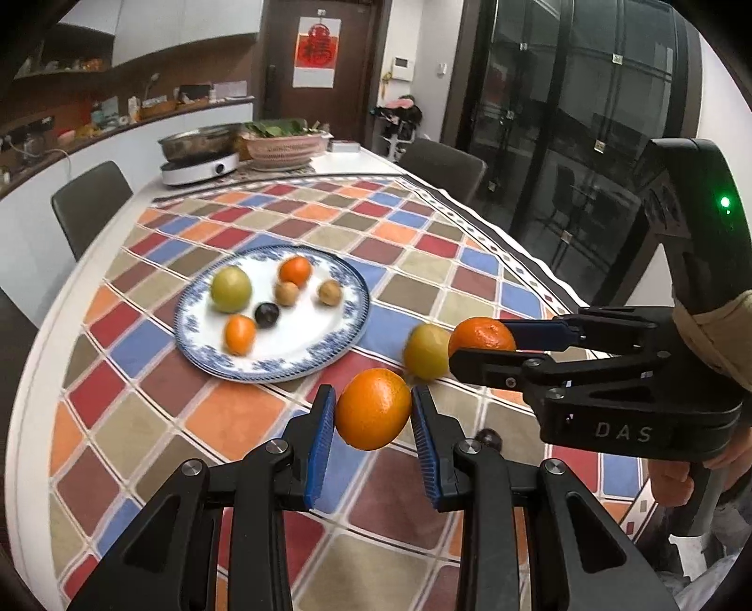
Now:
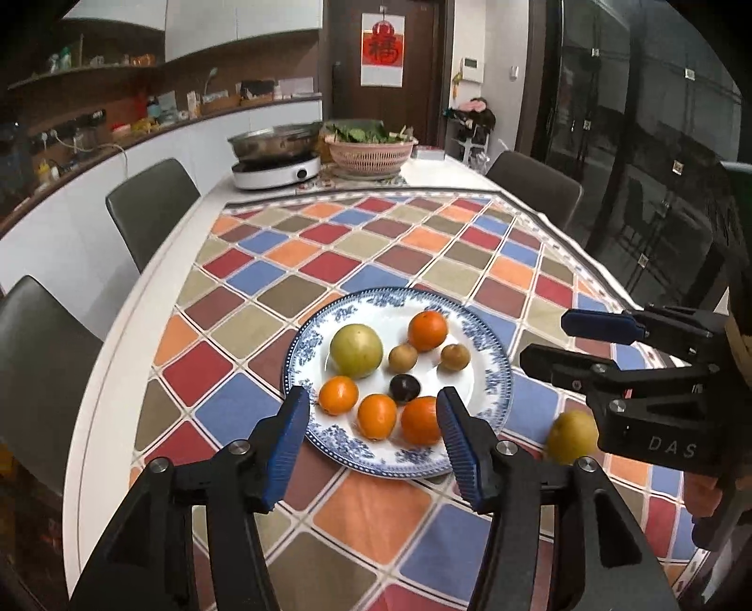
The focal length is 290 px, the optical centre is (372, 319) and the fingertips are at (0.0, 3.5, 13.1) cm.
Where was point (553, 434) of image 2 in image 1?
[408, 347]
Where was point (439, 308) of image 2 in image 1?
[310, 257]
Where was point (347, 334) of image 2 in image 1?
[221, 273]
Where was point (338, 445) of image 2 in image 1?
[208, 359]
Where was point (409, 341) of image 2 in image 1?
[280, 284]
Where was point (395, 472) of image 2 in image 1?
[250, 377]
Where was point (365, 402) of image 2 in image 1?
[230, 323]
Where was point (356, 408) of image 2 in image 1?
[224, 329]
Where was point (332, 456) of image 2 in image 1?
[202, 367]
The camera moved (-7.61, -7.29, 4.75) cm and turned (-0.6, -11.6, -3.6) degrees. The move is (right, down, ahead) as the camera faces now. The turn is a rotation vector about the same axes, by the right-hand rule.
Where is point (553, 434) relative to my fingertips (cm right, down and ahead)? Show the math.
In image 1: (408, 347)
Lens distortion: too large to triangulate
Estimated depth ~ 19.7 cm
Right of the camera ~ 15.4 cm
Down from the camera ~ 9.8 cm
From the fingertips = (right, down, depth) - fingertips = (15.4, 9.8, 19.7) - (0.0, 3.5, 13.1) = (15.4, 6.3, 6.6) cm
If I closed now, would that point be between the fingertips? no
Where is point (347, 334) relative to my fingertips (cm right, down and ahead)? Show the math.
In image 1: (221, 273)
Lens distortion: too large to triangulate
Estimated depth ~ 25.0 cm
Right of the camera = (x - centre x) * depth / focal length = (347 - 372) * 25.0 / 290 = -2.2 cm
Down from the camera = (y - centre y) * depth / focal length = (334 - 319) * 25.0 / 290 = 1.3 cm
From the fingertips = (right, down, depth) - fingertips = (-2.2, 1.3, 25.0) - (0.0, 3.5, 13.1) = (-2.2, -2.2, 11.9) cm
If I closed now, would that point be between the fingertips? no
